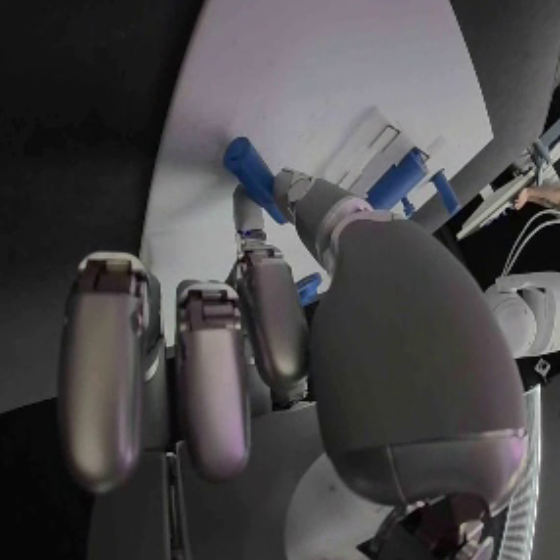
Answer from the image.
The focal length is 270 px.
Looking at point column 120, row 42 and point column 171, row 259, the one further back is point column 171, row 259.
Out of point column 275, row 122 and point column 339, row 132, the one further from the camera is point column 339, row 132.
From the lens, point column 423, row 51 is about 111 millimeters away.
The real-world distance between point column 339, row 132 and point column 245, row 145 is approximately 65 millimeters.
